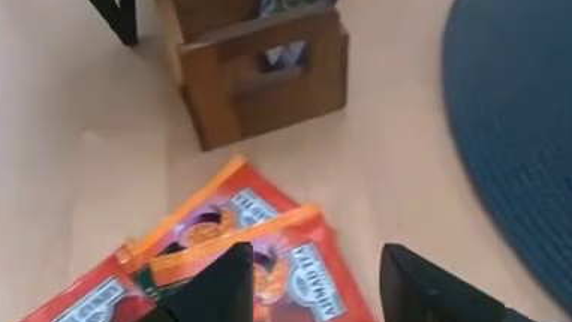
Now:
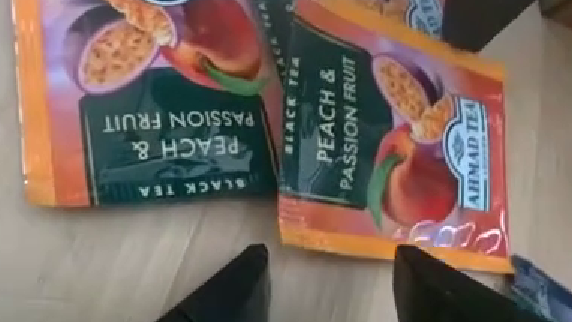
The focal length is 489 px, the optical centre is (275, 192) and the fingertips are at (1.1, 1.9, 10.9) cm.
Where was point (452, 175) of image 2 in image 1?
[305, 307]
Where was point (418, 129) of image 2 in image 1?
[267, 295]
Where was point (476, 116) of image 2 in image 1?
[308, 254]
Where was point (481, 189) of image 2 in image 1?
[332, 300]
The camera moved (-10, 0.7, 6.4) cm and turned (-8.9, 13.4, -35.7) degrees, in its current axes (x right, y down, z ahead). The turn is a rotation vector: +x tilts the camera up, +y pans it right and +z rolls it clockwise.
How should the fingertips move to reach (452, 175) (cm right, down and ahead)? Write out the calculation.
Same point in image 1: (305, 307)
Lens distortion: small
Corrected for the turn = (305, 307) rotated by (8.9, -13.4, 35.7) degrees = (147, 197)
Disparity in x = 147 − 452 = -305 px
Pixels from centre = 147 − 275 = -128 px
Depth = (focal length × move right − pixels from centre × move ahead) ÷ disparity = (489 × (-10) − (-128) × 6.4) ÷ (-305) = (-4890 − (-819.2)) ÷ (-305) = -4070.8 ÷ (-305) = 13.3 cm
Right of the camera = (x − centre x) × depth ÷ focal length = (452 − 275) × 13.3 ÷ 489 = 4.8 cm
Down from the camera = (y − centre y) × depth ÷ focal length = (175 − 192) × 13.3 ÷ 489 = -0.5 cm
Offset = (right, down, depth) − fingertips = (4.8, -0.5, 13.3) − (1.1, 1.9, 10.9) = (3.7, -2.4, 2.4) cm
Would the fingertips close on that exact spot? no
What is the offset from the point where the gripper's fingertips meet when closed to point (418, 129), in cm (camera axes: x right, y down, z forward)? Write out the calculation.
Same point in image 1: (267, 295)
Lens distortion: small
Corrected for the turn = (267, 295) rotated by (8.9, -13.4, 35.7) degrees = (121, 165)
Disparity in x = 121 − 418 = -297 px
Pixels from centre = 121 − 275 = -154 px
Depth = (focal length × move right − pixels from centre × move ahead) ÷ disparity = (489 × (-10) − (-154) × 6.4) ÷ (-297) = (-4890 − (-985.6)) ÷ (-297) = -3904.4 ÷ (-297) = 13.1 cm
Right of the camera = (x − centre x) × depth ÷ focal length = (418 − 275) × 13.1 ÷ 489 = 3.8 cm
Down from the camera = (y − centre y) × depth ÷ focal length = (129 − 192) × 13.1 ÷ 489 = -1.7 cm
Offset = (right, down, depth) − fingertips = (3.8, -1.7, 13.1) − (1.1, 1.9, 10.9) = (2.7, -3.6, 2.2) cm
Would the fingertips close on that exact spot? no
